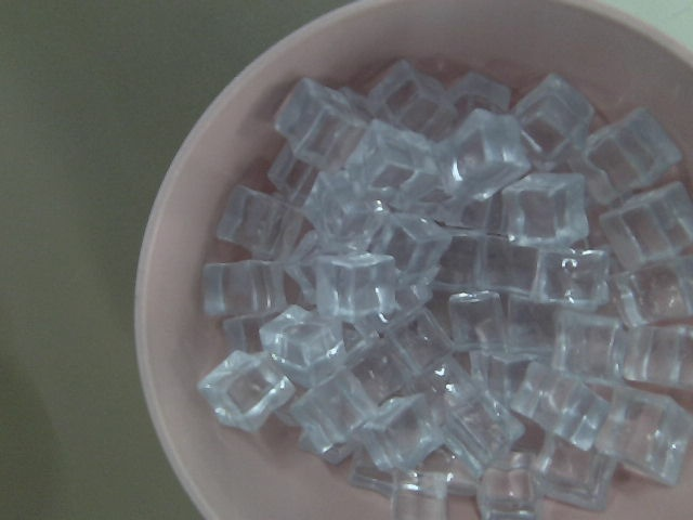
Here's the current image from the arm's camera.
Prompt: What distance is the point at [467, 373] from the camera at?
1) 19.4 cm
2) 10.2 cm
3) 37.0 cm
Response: 1)

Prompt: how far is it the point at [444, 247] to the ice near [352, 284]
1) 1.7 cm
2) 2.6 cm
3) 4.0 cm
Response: 3)

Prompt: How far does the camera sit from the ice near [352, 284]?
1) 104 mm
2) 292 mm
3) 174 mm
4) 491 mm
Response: 3)

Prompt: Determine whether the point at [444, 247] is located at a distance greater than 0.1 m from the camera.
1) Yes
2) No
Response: 1)

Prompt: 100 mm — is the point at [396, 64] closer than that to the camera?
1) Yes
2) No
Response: 2)

